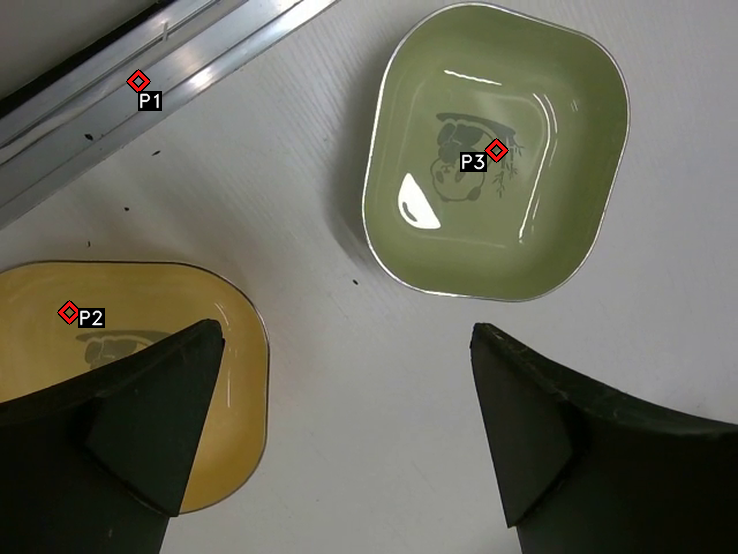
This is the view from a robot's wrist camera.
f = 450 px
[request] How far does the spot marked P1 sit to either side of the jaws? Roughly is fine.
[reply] Left by 11 cm
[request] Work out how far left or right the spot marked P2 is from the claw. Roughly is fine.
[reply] Left by 15 cm
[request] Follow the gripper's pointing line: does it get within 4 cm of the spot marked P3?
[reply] Nope
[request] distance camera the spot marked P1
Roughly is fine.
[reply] 24 cm
